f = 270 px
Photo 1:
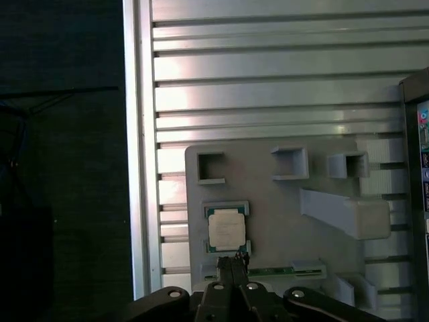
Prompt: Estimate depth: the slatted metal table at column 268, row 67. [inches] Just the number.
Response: 13.5

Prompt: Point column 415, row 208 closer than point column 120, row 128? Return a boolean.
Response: True

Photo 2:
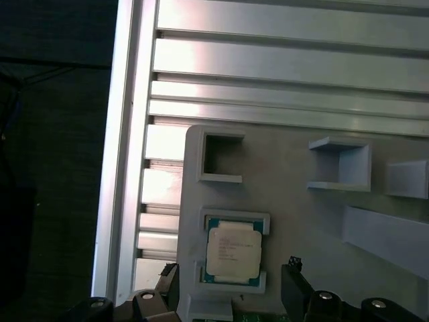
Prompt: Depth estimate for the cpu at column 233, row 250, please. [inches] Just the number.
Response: 8.3

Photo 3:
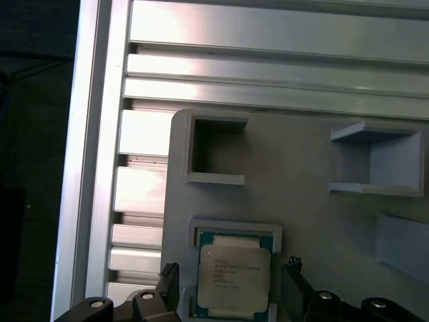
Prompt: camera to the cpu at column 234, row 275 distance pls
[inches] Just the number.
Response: 6.2

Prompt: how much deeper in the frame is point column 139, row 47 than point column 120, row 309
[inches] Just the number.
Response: 3.4

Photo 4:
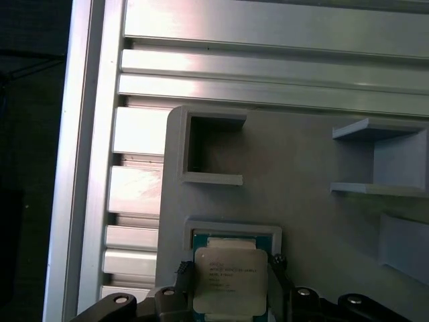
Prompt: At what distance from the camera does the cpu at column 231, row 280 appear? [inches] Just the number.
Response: 5.9

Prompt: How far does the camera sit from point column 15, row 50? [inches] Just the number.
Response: 40.3

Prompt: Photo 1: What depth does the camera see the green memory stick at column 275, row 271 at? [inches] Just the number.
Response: 12.5

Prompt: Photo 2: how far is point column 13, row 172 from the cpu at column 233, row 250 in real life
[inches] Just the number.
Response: 46.5

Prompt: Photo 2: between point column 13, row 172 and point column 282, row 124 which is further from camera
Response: point column 13, row 172

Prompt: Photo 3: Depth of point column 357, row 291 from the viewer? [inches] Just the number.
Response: 6.8

